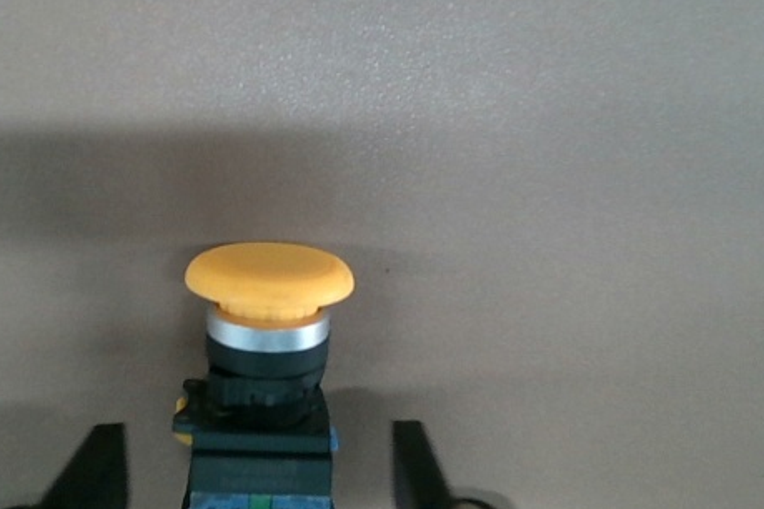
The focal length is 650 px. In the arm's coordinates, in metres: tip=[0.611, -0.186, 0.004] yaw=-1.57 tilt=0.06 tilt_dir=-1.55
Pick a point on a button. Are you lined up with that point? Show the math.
Button: at (260, 429)
Spot straight below the gripper: (257, 448)
Gap right in the image ≈ 0.001 m
Gap up in the image ≈ 0.016 m
Image right, in the arm's axes = (cos(yaw), sin(yaw)) = (cos(-1.57), sin(-1.57)) = (0.001, -1.000)
Image up, in the arm's axes = (-sin(yaw), cos(yaw)) = (1.000, 0.001)
Move = gap right × image right + gap up × image up = 0.001 × (0.001, -1.000) + 0.016 × (1.000, 0.001) = (0.016, -0.001) m
Goal = tip + move = (0.611, -0.186) + (0.016, -0.001) = (0.627, -0.187) m
Length of the move = √(0.016² + (-0.001)²) = 0.016 m
Lined up (within 0.02 m)? 0.016 < 0.02, so yes
